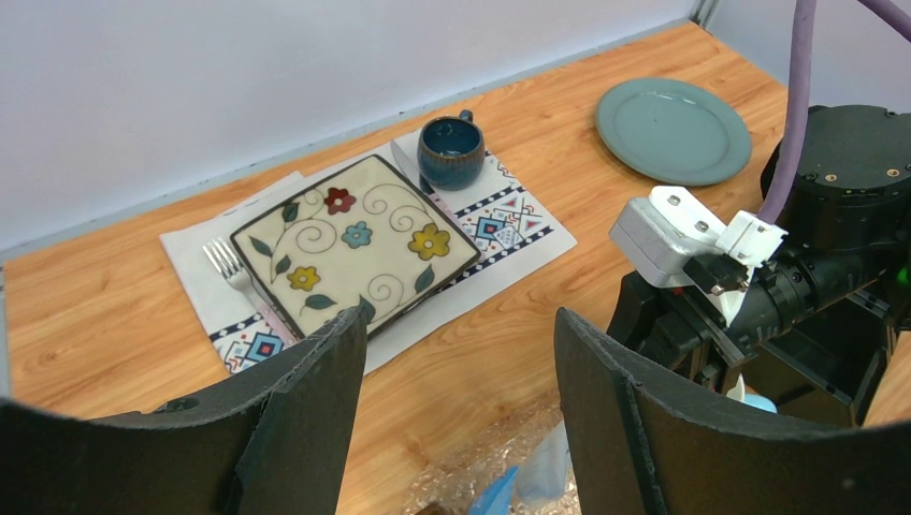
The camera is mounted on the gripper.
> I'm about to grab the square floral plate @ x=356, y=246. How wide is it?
Close to 214 mm.
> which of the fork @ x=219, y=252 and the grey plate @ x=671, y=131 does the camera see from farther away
Farther: the grey plate
